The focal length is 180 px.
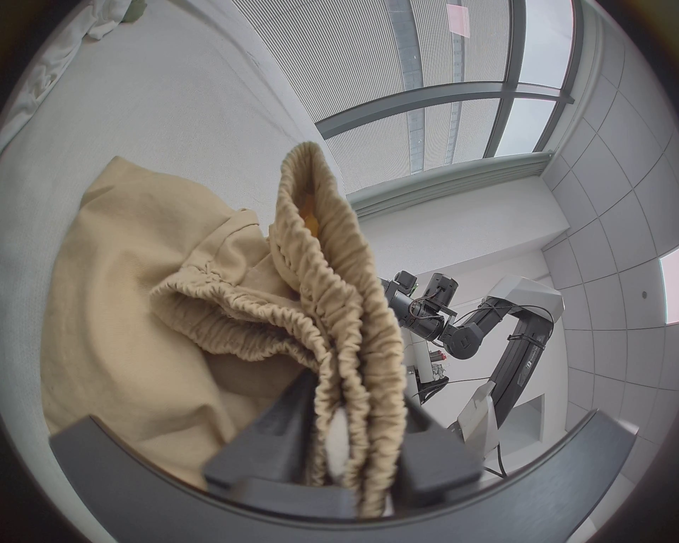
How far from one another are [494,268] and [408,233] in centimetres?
144.1

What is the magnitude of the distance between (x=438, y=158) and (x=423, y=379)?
237.8 cm

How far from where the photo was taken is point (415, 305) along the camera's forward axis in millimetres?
332

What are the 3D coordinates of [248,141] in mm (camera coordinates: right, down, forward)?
(-162, -234, 266)

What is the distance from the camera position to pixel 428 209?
183.9cm

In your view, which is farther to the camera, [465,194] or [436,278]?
[465,194]

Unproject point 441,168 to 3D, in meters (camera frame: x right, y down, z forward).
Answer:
(0.988, -0.995, 1.476)

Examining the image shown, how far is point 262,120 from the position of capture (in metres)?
0.325

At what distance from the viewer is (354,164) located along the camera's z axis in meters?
1.432

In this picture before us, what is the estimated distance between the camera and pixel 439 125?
1.113m

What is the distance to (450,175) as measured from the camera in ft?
4.910

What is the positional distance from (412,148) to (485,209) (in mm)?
1105

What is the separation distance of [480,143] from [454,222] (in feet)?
2.900

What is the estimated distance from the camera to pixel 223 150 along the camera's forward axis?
0.206m

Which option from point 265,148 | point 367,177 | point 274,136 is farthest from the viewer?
point 367,177

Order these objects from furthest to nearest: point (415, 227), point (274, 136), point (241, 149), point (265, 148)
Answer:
1. point (415, 227)
2. point (274, 136)
3. point (265, 148)
4. point (241, 149)

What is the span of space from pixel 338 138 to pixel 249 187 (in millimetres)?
1263

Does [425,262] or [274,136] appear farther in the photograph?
[425,262]

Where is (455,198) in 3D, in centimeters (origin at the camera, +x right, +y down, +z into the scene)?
(130.7, -82.8, 175.8)

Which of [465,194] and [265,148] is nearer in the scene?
[265,148]

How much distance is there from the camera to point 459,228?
1.722 m

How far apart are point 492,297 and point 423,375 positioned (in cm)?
206.6

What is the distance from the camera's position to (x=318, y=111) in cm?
99.3
